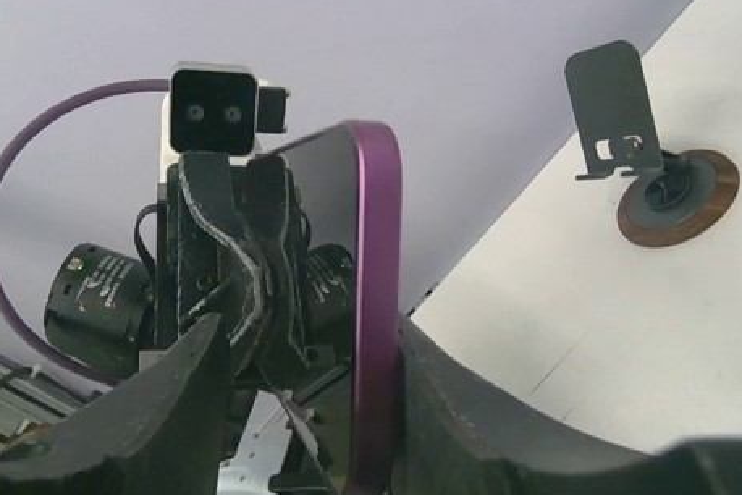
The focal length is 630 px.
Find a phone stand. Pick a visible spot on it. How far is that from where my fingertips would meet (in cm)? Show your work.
Where the fingertips would meet: pixel (303, 324), depth ~ 14.9 cm
Phone stand: pixel (679, 196), depth ~ 48.6 cm
Forward = object depth - fingertip depth = 48.6 - 14.9 = 33.7 cm
Right of the fingertips ~ 28.9 cm
Down from the fingertips ~ -5.9 cm
Total distance = sqrt(forward**2 + right**2 + down**2) = sqrt(33.7**2 + 28.9**2 + (-5.9)**2) = 44.8 cm
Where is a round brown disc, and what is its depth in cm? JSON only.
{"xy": [704, 217], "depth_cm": 46.6}
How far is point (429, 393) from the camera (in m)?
0.094
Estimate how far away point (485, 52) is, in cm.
69.8
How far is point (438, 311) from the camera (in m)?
0.670
